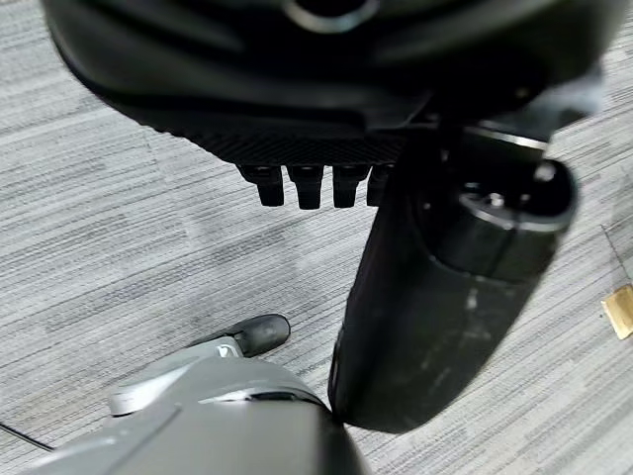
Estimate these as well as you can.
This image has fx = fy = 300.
**Question:** Which is further off, pixel [19, 348] or pixel [406, 392]? Return JSON.
**Answer:** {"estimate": "pixel [19, 348]"}

**Question:** Estimate depth: pixel [110, 292]. I need it in mm. Return JSON.
**Answer:** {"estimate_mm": 542}

**Question:** Where along the depth axis is pixel [63, 296], counting from the camera? I need it in mm. Return JSON.
**Answer:** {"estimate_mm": 528}

**Question:** Work out how far pixel [399, 354] is from the camera's viewpoint. I need it in mm. Return JSON.
**Answer:** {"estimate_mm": 61}

**Question:** Distance of pixel [351, 231] from the lens? I need it in mm. Return JSON.
**Answer:** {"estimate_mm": 645}

**Question:** Camera distance of pixel [21, 330]? I need it in mm. Return JSON.
**Answer:** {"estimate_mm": 509}

**Question:** Determine the distance from pixel [63, 296] to pixel [399, 354]. I need it in mm. Return JSON.
**Answer:** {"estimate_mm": 679}

